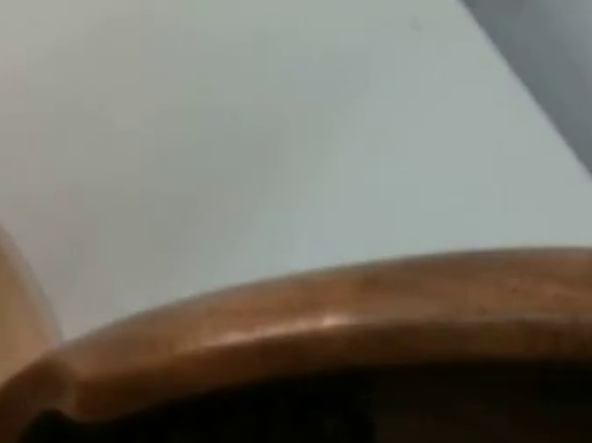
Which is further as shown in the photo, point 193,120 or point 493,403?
point 193,120

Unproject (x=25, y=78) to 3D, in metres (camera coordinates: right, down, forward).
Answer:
(-0.095, -0.050, 0.386)

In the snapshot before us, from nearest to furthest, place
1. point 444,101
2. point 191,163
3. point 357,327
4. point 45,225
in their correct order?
point 357,327 → point 45,225 → point 191,163 → point 444,101

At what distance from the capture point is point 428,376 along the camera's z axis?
0.376ft

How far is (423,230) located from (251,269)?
8.7 cm

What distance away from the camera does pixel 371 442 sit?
12.0 centimetres

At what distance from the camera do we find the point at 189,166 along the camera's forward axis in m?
0.411

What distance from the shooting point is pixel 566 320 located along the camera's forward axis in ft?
0.333

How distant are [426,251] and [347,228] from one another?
0.044 metres

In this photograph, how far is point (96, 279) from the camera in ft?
1.250

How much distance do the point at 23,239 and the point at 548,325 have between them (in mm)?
294

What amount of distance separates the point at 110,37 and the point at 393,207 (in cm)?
13.6

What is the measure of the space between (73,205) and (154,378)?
27.9 cm

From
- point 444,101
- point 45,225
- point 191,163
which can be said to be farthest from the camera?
point 444,101

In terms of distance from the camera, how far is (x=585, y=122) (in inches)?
20.83

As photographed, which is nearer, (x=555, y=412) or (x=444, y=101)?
(x=555, y=412)

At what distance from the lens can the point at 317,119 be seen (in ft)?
1.465

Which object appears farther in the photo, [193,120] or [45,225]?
[193,120]

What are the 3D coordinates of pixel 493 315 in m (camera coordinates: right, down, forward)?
(0.019, 0.009, 0.103)

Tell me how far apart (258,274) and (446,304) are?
31.3cm

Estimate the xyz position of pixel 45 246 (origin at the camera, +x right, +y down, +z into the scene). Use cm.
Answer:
(-8.6, 0.9, 37.5)

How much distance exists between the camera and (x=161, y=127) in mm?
409

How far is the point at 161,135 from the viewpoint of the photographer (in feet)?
1.339
